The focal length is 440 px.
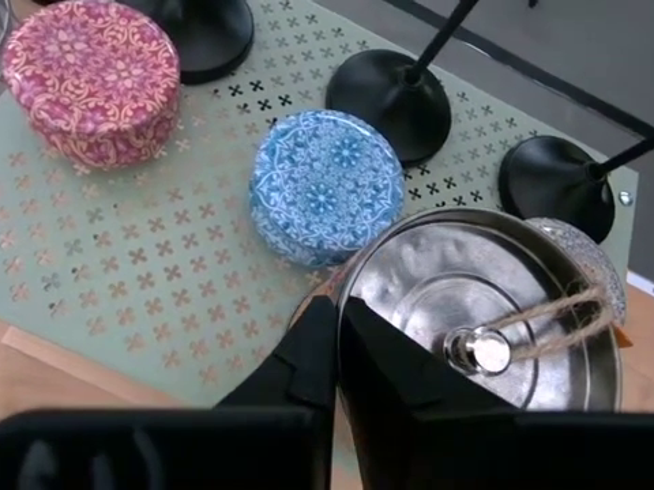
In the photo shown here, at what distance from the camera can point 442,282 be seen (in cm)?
12.7

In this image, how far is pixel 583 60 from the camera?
1.83 meters

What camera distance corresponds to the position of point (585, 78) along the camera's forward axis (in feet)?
5.90

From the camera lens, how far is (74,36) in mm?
161

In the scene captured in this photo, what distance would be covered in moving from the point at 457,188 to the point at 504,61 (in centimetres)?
171.8

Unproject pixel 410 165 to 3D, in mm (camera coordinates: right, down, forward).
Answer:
(43, -42, 233)

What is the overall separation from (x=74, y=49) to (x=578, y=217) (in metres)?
0.25

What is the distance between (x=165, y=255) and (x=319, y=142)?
0.271 feet

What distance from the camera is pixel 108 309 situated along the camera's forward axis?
0.18m

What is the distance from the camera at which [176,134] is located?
0.682ft

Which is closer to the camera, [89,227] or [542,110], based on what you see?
[89,227]

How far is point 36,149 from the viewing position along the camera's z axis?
0.611ft

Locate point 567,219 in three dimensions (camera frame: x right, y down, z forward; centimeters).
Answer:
(12.5, -1.3, 23.8)

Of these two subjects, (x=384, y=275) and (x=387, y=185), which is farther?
(x=387, y=185)

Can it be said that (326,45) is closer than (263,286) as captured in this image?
No

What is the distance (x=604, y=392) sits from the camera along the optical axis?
132 millimetres

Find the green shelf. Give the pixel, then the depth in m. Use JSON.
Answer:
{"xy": [138, 259], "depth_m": 0.186}

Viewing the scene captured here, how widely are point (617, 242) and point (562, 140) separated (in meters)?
0.07
